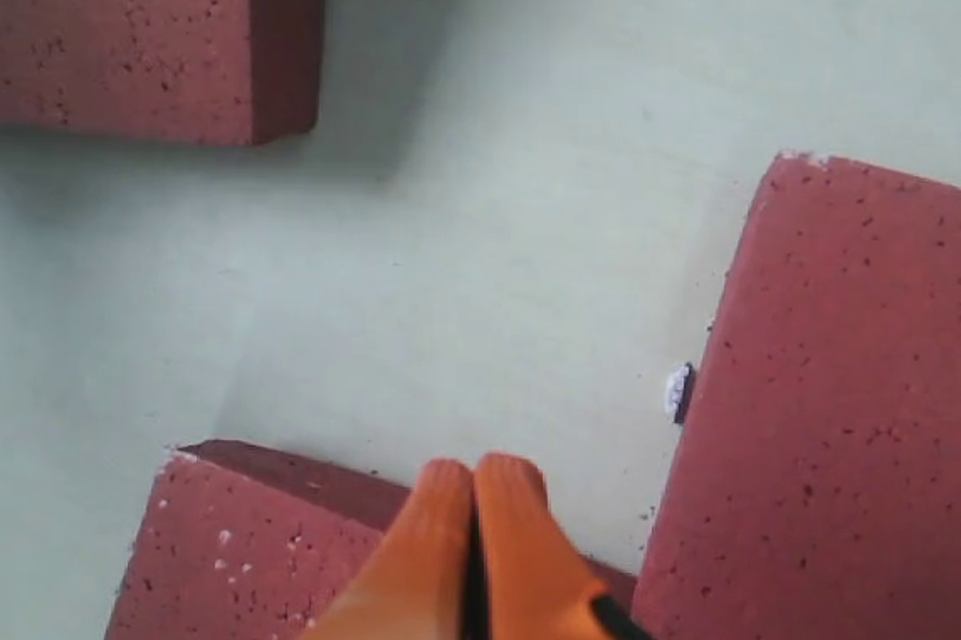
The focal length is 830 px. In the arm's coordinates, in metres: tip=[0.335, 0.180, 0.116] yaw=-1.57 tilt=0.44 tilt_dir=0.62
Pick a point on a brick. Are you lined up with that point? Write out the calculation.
Brick: pixel (832, 560)
Spot straight below the gripper: (585, 407)
Gap right in the picture: about 0.061 m
Gap up in the picture: about -0.025 m
Picture right, in the arm's axes = (cos(yaw), sin(yaw)) = (cos(-1.57), sin(-1.57)) = (0.001, -1.000)
Picture up, in the arm's axes = (-sin(yaw), cos(yaw)) = (1.000, 0.001)
Move = gap right * picture right + gap up * picture up = 0.061 * (0.001, -1.000) + (-0.025) * (1.000, 0.001) = (-0.025, -0.061) m
New position = tip + move = (0.335, 0.180) + (-0.025, -0.061) = (0.310, 0.119) m
Distance to move = sqrt((-0.025)^2 + (-0.061)^2) = 0.066 m
Lined up (within 0.02 m)? 0.066 >= 0.02, so no
